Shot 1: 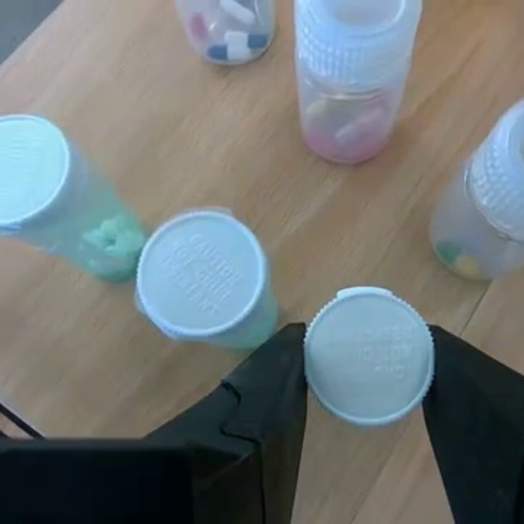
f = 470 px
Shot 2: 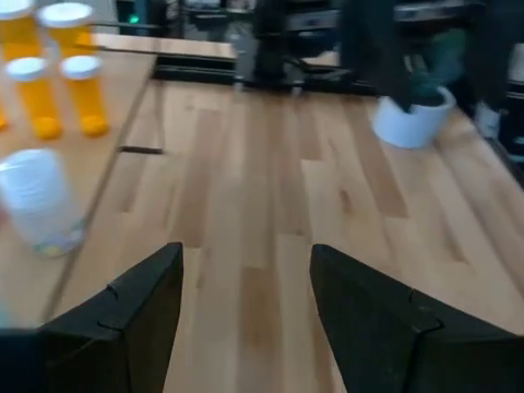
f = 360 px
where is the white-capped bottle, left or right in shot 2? left
